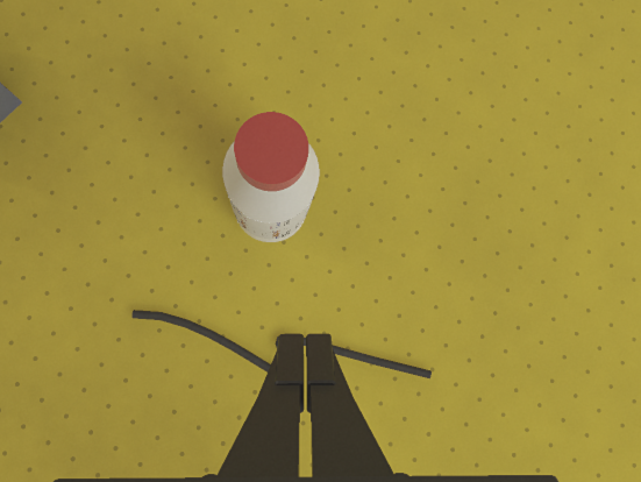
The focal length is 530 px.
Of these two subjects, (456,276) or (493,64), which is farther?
(493,64)

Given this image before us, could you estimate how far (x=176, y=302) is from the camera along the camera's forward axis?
31.3 cm

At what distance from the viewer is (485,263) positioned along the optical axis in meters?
0.335

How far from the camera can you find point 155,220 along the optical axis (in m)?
0.318

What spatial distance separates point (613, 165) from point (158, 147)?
294mm

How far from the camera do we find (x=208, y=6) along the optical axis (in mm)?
340

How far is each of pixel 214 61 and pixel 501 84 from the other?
189mm

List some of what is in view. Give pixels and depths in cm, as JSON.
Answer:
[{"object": "bottle", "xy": [270, 176], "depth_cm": 20.9}]

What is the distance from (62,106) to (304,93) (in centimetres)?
15.1

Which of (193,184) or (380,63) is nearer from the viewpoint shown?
(193,184)

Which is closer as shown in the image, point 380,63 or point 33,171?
point 33,171

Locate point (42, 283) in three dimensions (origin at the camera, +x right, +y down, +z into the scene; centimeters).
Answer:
(-16.3, 2.5, 30.7)

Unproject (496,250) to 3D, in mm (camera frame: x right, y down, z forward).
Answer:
(111, 6, 336)

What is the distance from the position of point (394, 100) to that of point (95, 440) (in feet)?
0.894

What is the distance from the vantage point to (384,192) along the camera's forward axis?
1.097ft

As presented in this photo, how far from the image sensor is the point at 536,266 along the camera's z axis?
0.338 meters

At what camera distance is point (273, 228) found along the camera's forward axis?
27.2cm

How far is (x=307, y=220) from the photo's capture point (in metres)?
0.327
